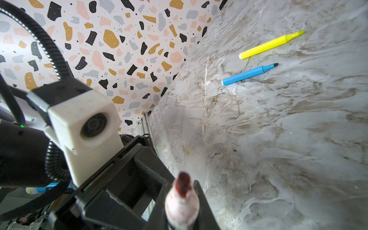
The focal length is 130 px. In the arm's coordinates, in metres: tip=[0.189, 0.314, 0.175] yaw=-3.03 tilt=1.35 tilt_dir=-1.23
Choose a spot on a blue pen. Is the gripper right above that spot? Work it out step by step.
Blue pen: at (248, 73)
Spot straight below the gripper: (263, 216)
Offset right in the image ≈ 0.080 m (measured parallel to the ground, though from here the point appears left of the landing spot)
Offset up in the image ≈ 0.230 m
Image right, in the arm's axes = (cos(yaw), sin(yaw)) = (cos(-3.03), sin(-3.03)) = (-0.994, -0.111)
Image up, in the arm's axes = (-sin(yaw), cos(yaw)) = (0.111, -0.994)
Move = offset right · image right + offset up · image up = 0.080 · (-0.994, -0.111) + 0.230 · (0.111, -0.994) = (-0.054, -0.238) m
New position = tip + move = (0.189, 0.314) + (-0.054, -0.238) = (0.135, 0.076) m
Distance to move = √((-0.054)² + (-0.238)²) = 0.244 m
Lined up (within 0.02 m)? 0.244 ≥ 0.02, so no
